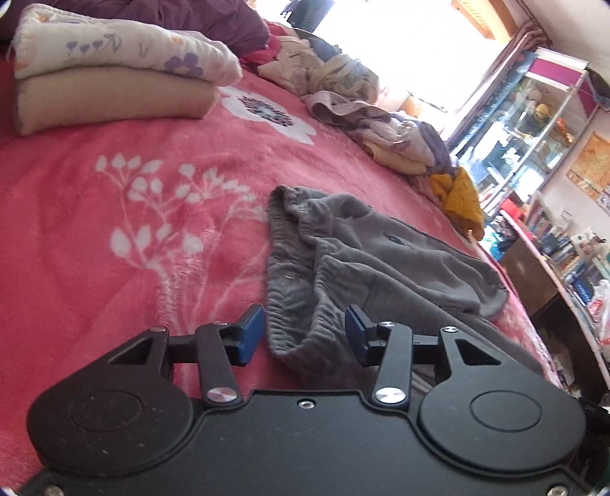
| point [379, 20] distance to camera (m) | 2.366 |
| closest between the pink floral blanket @ [126, 213] and point [426, 348] | point [426, 348] |
| less depth (point [346, 15] vs point [342, 213]) | point [342, 213] |
| farther of point [178, 217] and point [104, 265] | point [178, 217] |
